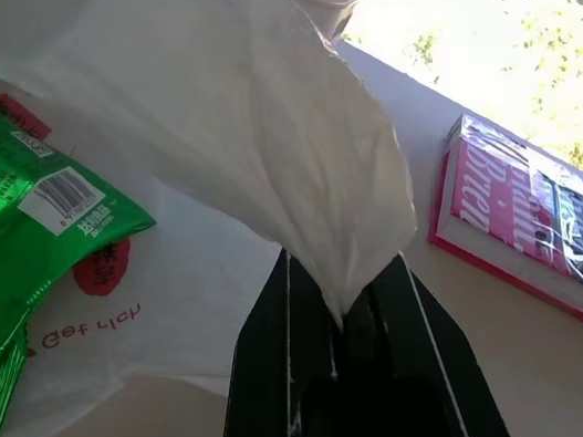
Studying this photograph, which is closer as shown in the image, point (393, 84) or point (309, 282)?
point (309, 282)

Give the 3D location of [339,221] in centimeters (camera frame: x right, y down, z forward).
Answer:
(0.8, 0.1, 7.2)

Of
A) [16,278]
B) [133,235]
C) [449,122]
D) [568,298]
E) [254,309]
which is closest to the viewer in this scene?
[254,309]

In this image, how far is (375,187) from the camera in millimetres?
75

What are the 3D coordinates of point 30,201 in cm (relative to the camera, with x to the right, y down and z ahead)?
(-10.2, -0.6, 16.8)

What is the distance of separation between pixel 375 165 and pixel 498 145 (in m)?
0.363

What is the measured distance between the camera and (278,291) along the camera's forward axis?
68 mm

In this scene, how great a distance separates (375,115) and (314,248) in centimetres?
3.0

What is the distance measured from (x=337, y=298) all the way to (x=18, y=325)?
0.419ft

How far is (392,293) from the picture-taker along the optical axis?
2.61 inches

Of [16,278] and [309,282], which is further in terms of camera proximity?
[16,278]

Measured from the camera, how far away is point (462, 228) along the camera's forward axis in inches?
11.85

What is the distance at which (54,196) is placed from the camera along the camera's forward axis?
17.4cm

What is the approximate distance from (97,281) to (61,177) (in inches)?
1.90

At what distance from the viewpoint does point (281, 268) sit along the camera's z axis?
7.1 centimetres

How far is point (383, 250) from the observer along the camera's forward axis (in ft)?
0.228

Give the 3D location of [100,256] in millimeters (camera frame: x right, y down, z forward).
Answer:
(-87, 17, 198)

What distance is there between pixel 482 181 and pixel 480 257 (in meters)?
0.066

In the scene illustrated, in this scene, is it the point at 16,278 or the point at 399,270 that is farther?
the point at 16,278

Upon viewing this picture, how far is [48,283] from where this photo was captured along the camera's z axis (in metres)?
0.155

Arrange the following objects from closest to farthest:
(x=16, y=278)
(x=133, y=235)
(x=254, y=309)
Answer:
(x=254, y=309), (x=16, y=278), (x=133, y=235)

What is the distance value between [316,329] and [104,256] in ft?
0.533

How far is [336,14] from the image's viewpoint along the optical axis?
1.068 feet
